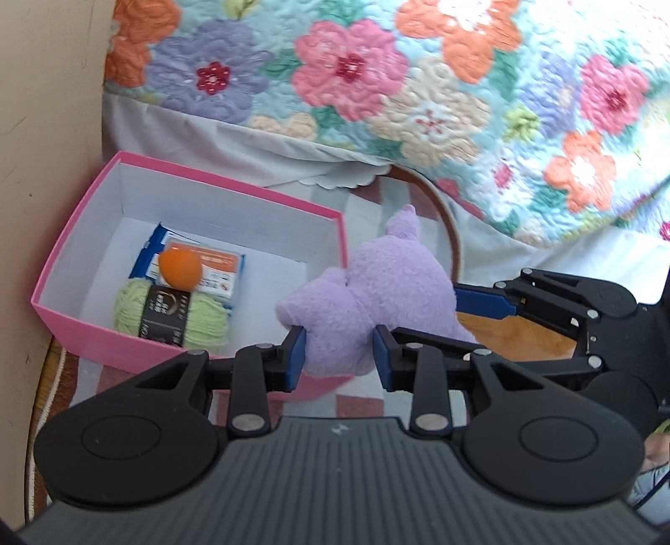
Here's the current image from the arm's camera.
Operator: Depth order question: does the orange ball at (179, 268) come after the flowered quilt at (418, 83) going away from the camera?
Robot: Nope
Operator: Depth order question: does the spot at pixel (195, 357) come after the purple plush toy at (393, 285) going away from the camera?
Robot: Nope
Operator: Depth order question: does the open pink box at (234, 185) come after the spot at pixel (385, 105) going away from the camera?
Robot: Nope
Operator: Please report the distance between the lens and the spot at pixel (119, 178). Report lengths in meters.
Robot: 0.298 meters
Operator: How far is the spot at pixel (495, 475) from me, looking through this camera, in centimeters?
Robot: 4.0 centimeters
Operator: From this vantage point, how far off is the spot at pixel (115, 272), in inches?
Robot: 12.0 inches
